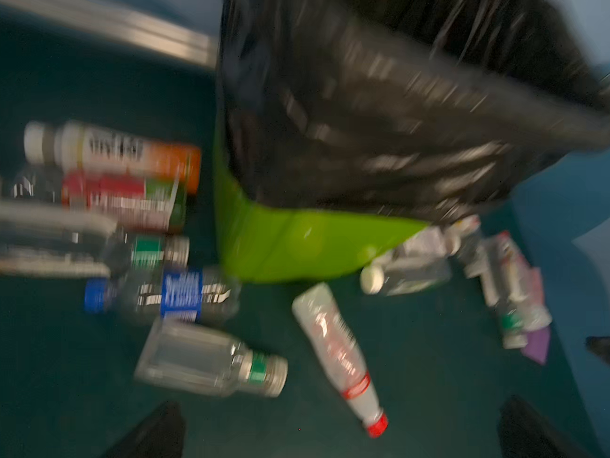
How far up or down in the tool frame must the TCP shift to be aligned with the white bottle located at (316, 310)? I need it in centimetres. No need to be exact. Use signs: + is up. -19
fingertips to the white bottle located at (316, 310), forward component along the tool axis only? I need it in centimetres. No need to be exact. 26
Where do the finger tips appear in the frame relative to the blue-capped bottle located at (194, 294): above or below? below
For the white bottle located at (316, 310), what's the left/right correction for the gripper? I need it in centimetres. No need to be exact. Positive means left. 3
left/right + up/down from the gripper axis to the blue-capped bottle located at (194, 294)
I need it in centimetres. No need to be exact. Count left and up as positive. (16, -13)
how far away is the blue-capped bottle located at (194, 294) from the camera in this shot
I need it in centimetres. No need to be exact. 36
